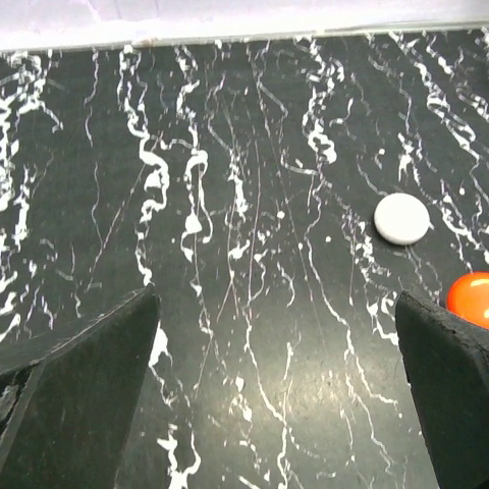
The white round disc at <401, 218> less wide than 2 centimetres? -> No
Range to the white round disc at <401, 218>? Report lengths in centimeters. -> Approx. 35.9 centimetres
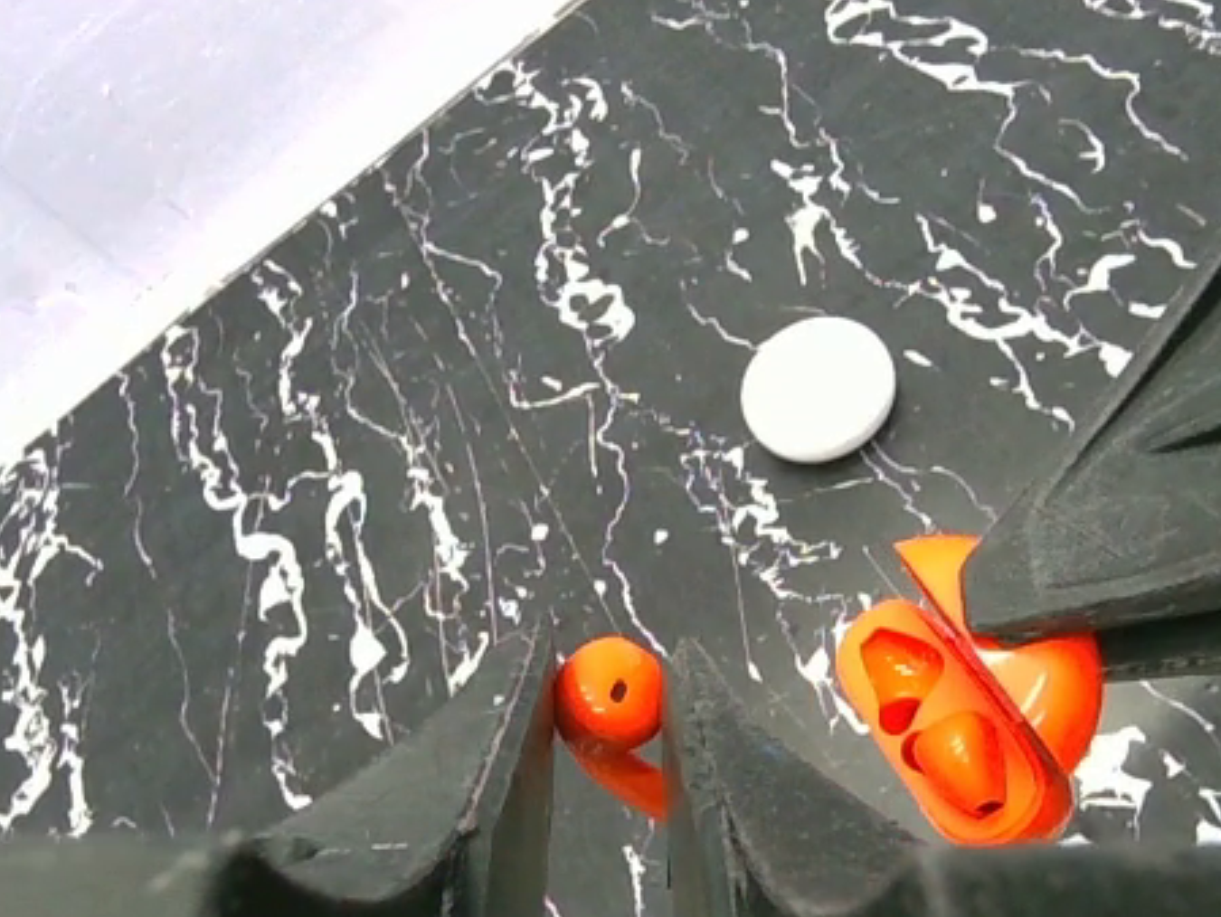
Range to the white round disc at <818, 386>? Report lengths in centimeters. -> Approx. 33.8 centimetres
